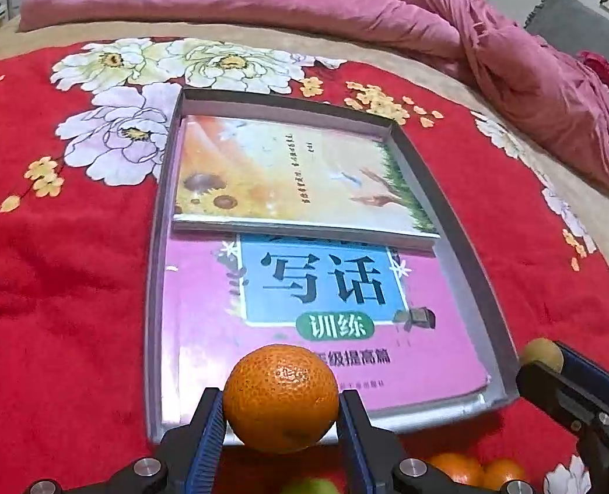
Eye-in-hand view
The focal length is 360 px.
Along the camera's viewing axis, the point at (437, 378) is 21 centimeters out.
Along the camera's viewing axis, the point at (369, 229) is 26 centimeters out.
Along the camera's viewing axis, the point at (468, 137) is 44 centimeters out.
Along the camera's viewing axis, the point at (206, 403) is 10 centimeters out.
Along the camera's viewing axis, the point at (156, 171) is 27 centimeters out.
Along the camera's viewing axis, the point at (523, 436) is 20 centimeters out.
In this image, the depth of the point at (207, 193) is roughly 25 centimeters.
